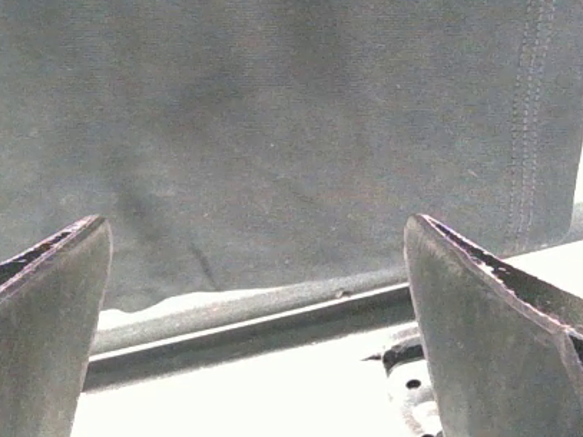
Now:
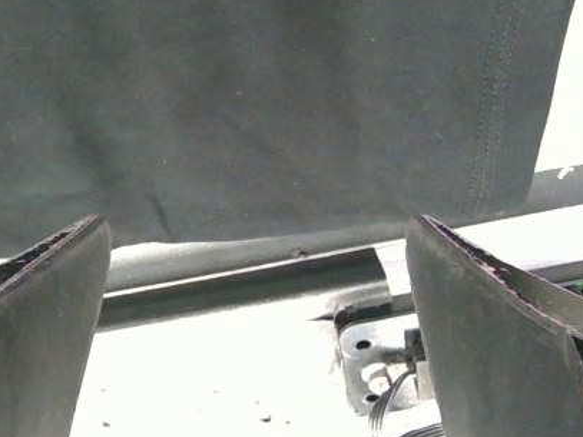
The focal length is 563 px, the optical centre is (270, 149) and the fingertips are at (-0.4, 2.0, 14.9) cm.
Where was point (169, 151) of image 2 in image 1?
[209, 204]
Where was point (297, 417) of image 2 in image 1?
out of view
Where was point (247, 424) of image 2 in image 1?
out of view
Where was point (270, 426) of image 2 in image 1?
out of view
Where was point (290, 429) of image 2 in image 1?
out of view
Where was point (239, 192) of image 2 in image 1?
[279, 240]
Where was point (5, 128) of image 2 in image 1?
[54, 193]
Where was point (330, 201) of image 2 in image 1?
[368, 243]
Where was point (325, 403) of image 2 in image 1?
out of view
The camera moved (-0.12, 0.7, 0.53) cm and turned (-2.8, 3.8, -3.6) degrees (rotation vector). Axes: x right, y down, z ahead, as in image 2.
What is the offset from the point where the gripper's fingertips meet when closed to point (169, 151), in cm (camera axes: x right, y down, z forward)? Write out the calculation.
In image 1: (209, 204)
Lens distortion: small
Without the rotation = (209, 204) rotated by (2.8, -3.8, 3.6) degrees = (169, 172)
Parallax in y = 172 - 151 = 21 px
Pixels from centre = 172 - 149 = 23 px
Depth = (focal length * move down - pixels from centre * move ahead) / parallax = (563 * 0.7 - 23 * 0.53) / 21 = (394.1 - 12.19) / 21 = 381.91 / 21 = 18.2 cm
Right of the camera = (x - centre x) * depth / focal length = (169 - 270) * 18.2 / 563 = -3.3 cm
Down from the camera = (y - centre y) * depth / focal length = (151 - 149) * 18.2 / 563 = 0.1 cm
From the fingertips = (right, down, depth) - fingertips = (-3.3, 0.1, 18.2) - (-0.4, 2.0, 14.9) = (-2.9, -1.9, 3.3) cm
Between the fingers? no
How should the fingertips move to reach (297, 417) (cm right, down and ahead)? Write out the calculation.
In image 1: out of view, so can't triangulate
Depth by eye: about 26.4 cm
Right of the camera = (x - centre x) * depth / focal length = (297 - 270) * 26.4 / 563 = 1.3 cm
Down from the camera = (y - centre y) * depth / focal length = (417 - 149) * 26.4 / 563 = 12.6 cm
From the fingertips = (right, down, depth) - fingertips = (1.3, 12.6, 26.4) - (-0.4, 2.0, 14.9) = (1.7, 10.6, 11.5) cm
Between the fingers? no
